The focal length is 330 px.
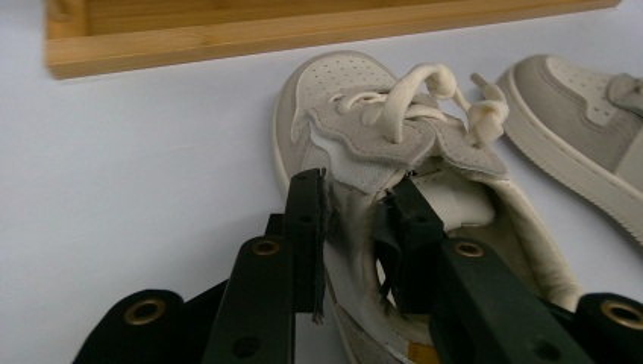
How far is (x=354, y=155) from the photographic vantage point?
92 millimetres

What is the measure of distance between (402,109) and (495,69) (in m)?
0.186

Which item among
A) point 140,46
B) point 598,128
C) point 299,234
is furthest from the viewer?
point 140,46

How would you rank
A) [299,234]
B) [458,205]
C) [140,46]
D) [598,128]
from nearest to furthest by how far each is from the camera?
1. [299,234]
2. [458,205]
3. [598,128]
4. [140,46]

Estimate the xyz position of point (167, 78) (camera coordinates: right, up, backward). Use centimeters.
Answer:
(-8.7, 5.9, -18.4)

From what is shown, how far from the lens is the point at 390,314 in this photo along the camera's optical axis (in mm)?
81

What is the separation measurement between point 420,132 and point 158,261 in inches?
4.43

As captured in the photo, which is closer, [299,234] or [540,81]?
[299,234]

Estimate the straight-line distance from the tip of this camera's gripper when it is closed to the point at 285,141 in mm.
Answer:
43

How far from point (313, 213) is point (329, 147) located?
2.9 centimetres

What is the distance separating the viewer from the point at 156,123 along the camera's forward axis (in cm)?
16.8

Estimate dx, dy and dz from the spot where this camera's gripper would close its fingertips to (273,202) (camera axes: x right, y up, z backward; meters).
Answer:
(-0.032, -0.002, -0.041)

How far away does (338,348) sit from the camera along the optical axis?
12.7 centimetres

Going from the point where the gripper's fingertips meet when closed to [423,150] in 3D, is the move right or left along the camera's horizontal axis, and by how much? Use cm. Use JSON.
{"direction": "right", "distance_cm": 1.9}

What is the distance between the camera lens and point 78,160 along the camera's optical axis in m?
0.151

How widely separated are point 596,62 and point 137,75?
335 millimetres

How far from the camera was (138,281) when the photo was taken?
128 mm

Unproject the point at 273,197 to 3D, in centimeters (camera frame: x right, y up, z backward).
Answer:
(-2.3, -0.7, -15.6)

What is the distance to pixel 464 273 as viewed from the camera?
0.062m

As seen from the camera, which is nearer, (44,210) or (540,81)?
(44,210)

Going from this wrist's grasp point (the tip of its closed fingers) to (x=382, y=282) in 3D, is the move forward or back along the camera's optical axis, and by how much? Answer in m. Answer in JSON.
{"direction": "back", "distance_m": 0.030}

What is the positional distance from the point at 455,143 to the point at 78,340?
0.144 metres

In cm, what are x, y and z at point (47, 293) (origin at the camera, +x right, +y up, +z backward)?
(-10.2, -4.1, -12.1)

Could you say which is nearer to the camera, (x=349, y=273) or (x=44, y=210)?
(x=349, y=273)

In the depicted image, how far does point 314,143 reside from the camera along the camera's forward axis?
10.4 centimetres

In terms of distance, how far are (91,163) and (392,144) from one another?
0.139 m

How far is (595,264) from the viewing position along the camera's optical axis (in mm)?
165
